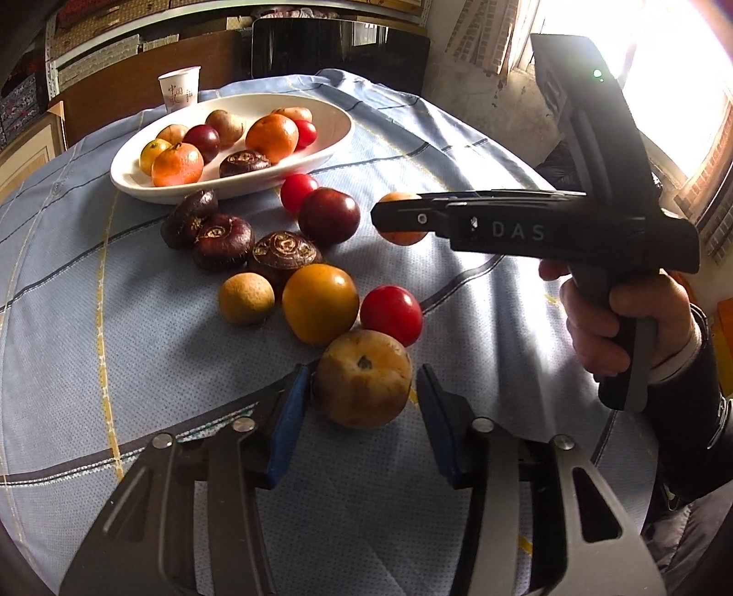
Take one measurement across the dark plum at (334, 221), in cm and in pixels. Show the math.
True span ≈ 3.8 cm
Opposite edges: (305, 197), (352, 236)
Span in the image = √((352 − 305)² + (236 − 197)²) = 61 px
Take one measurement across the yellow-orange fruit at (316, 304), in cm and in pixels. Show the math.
True span ≈ 3.7 cm
Opposite edges: (288, 326), (352, 278)
Span in the image = √((352 − 288)² + (326 − 278)²) = 80 px
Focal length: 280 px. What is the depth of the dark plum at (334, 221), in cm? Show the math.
Distance = focal length × true span / span in the image = 280 × 3.8 / 61 = 17.4 cm
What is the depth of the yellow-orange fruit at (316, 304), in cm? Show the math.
Distance = focal length × true span / span in the image = 280 × 3.7 / 80 = 12.9 cm
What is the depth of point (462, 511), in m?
0.099
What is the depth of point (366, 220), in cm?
21.0
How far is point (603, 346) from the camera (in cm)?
10.9
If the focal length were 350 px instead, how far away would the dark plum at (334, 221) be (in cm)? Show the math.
Distance = focal length × true span / span in the image = 350 × 3.8 / 61 = 21.8 cm
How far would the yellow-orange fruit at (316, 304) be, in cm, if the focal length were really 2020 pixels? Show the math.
Distance = focal length × true span / span in the image = 2020 × 3.7 / 80 = 93.4 cm
